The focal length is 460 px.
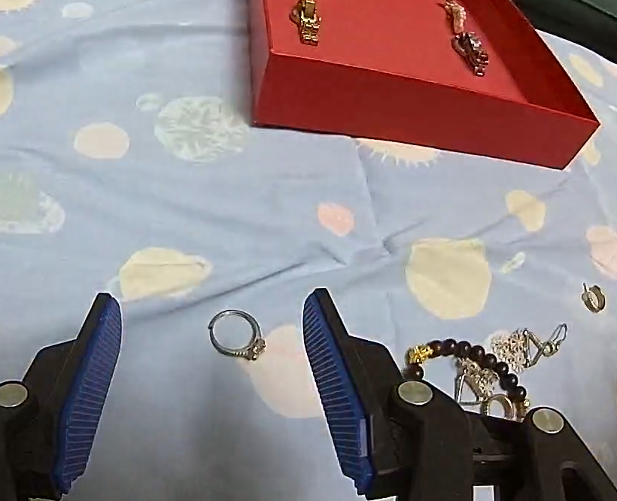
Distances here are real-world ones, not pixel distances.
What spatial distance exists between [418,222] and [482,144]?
0.082 metres

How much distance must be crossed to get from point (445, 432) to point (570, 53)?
1.737 feet

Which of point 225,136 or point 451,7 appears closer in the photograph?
point 225,136

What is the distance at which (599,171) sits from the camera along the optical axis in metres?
0.329

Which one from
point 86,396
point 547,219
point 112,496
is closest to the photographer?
point 86,396

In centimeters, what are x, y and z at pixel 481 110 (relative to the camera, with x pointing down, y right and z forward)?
(-7.7, 10.5, 25.2)

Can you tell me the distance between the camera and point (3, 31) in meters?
0.239

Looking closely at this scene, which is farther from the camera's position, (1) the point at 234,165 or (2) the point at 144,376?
(1) the point at 234,165

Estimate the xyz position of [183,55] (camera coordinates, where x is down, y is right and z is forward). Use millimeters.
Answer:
(-121, -76, 265)

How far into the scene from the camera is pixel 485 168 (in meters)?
0.284

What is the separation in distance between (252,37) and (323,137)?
86 mm

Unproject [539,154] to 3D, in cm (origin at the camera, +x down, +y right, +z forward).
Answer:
(-6.0, 16.3, 29.2)

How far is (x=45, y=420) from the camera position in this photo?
0.069 m

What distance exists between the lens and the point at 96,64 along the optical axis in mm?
242

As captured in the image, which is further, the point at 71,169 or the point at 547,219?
the point at 547,219

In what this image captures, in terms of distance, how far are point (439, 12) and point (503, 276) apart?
0.283 metres

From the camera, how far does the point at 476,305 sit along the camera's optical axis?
0.226 m

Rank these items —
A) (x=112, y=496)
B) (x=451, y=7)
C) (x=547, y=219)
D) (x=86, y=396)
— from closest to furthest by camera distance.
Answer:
1. (x=86, y=396)
2. (x=112, y=496)
3. (x=547, y=219)
4. (x=451, y=7)

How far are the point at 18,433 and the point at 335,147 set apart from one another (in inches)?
8.71

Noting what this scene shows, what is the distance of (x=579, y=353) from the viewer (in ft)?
0.753

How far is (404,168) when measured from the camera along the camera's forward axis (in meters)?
0.261

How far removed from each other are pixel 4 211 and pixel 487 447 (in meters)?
0.205

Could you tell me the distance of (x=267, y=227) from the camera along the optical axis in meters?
0.216
